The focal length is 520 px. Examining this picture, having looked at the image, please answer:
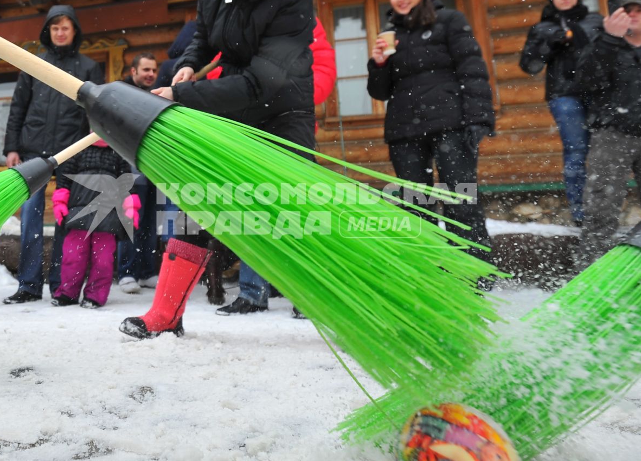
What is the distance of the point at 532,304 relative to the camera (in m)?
1.08

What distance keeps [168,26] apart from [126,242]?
341 centimetres

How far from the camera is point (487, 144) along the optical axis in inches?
215

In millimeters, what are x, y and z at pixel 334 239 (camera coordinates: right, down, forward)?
(21, 14, 879)

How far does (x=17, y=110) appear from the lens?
10.8 ft

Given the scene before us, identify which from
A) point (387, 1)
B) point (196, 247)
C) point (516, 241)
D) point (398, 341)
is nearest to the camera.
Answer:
point (398, 341)

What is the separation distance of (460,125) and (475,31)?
3.18m

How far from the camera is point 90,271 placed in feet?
10.7

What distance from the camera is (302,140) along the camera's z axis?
2.14 metres

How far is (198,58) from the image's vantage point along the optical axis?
220 centimetres

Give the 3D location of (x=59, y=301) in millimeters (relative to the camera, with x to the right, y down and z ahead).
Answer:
(-1616, 440, 3107)

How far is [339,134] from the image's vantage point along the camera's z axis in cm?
559

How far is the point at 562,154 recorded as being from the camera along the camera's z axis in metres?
5.49

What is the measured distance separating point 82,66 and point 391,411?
10.6ft

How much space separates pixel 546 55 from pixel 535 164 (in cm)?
196

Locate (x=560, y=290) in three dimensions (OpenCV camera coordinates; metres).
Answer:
(0.45, 0.11, 1.04)

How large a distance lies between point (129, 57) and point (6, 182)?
17.2 ft

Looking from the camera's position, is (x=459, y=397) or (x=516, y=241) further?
(x=516, y=241)

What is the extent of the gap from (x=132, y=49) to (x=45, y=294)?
12.2 ft

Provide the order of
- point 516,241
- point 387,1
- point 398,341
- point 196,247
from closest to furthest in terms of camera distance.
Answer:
point 398,341 → point 196,247 → point 516,241 → point 387,1

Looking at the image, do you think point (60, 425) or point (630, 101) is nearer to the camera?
point (60, 425)

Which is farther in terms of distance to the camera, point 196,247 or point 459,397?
point 196,247

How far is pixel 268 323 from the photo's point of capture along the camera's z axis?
8.20 ft
